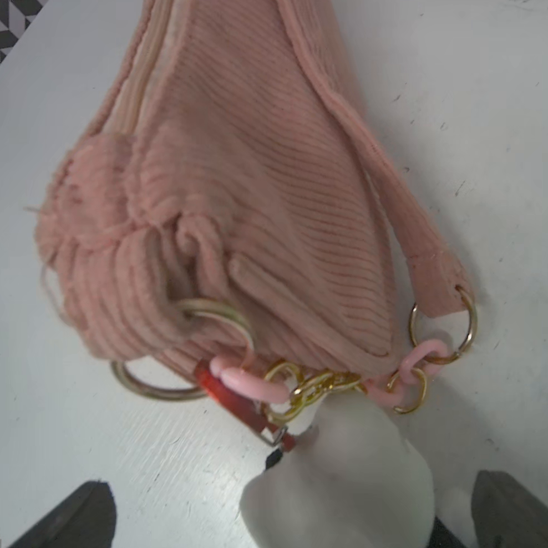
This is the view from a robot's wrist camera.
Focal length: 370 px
the zipper horizontal side vs hand	left
depth reading for the zipper	4 inches
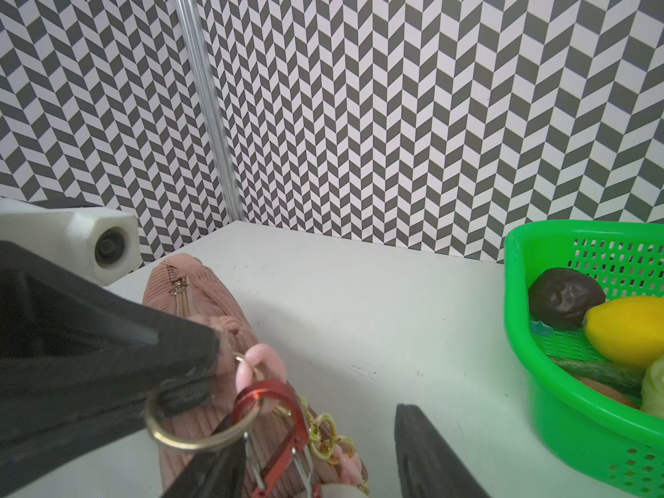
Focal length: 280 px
the basket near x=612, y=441 horizontal side vs hand	right
depth reading for the small reddish clasp	3 inches
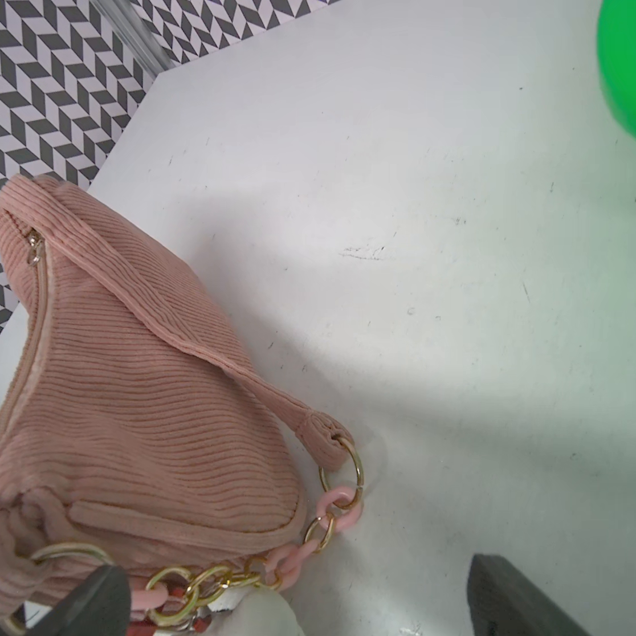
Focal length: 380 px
the bag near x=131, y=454 horizontal side vs hand	left
depth reading for the bag	6 inches
